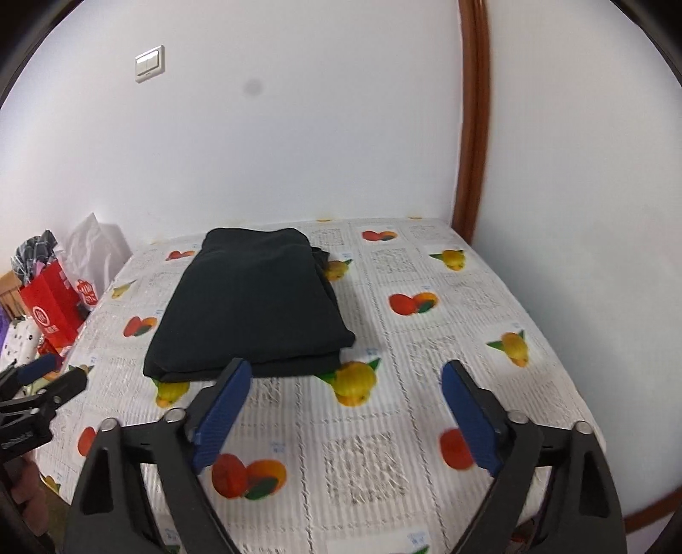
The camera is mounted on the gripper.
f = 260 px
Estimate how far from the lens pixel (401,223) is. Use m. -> The distance between the lens and pixel (401,223) is 0.680 metres.
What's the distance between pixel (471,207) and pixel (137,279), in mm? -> The distance of pixel (471,207) from pixel (137,279) is about 885 millimetres.
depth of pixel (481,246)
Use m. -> Pixel (481,246) sits 0.657 metres from the camera.
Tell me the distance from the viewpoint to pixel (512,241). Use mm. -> The z-distance from the camera to pixel (512,241) is 530 millimetres.
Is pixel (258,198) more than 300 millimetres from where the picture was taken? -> yes
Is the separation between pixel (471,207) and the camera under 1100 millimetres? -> yes
